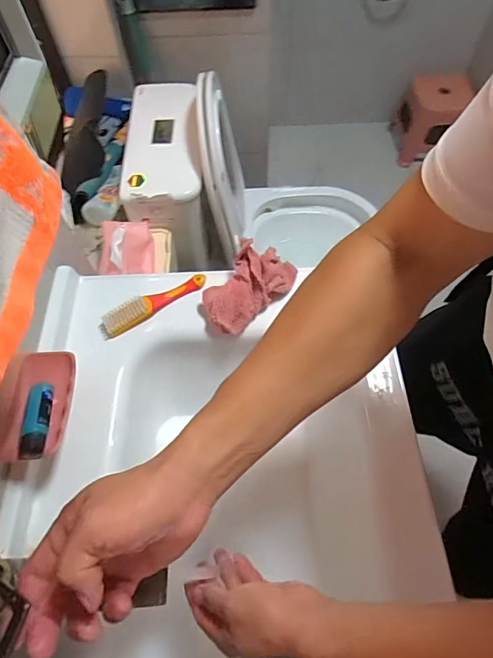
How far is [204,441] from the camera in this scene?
13.07 inches

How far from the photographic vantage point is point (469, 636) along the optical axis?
12.85 inches

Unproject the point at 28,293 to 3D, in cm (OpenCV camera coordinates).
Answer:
(-15.7, -2.8, 30.8)

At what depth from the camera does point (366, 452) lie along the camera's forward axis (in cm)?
63.1

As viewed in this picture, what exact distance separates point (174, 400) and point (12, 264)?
0.45 meters

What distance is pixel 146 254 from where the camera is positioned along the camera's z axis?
2.743ft

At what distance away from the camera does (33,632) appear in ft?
1.03

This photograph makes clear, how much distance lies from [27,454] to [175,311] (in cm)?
27.4

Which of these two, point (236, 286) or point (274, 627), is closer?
point (274, 627)

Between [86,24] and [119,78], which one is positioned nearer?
[86,24]

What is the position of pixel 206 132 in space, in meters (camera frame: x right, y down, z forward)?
(-0.091, -0.453, 0.935)

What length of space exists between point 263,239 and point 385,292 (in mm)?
1111

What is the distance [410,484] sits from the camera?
0.62m

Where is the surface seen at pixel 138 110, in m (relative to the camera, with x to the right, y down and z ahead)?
(-0.257, -0.526, 0.973)

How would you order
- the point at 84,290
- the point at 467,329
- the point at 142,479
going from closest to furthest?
the point at 142,479 → the point at 467,329 → the point at 84,290

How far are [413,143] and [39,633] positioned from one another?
2.17m

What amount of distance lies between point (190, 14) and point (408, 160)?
1.29m

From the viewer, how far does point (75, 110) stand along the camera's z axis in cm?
104.0

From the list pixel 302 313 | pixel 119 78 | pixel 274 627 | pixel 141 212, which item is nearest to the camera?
pixel 302 313

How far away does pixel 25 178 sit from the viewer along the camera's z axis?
28.7cm

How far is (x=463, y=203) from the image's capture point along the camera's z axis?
0.963 ft

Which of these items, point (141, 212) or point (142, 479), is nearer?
point (142, 479)

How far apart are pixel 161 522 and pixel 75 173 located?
2.626 ft
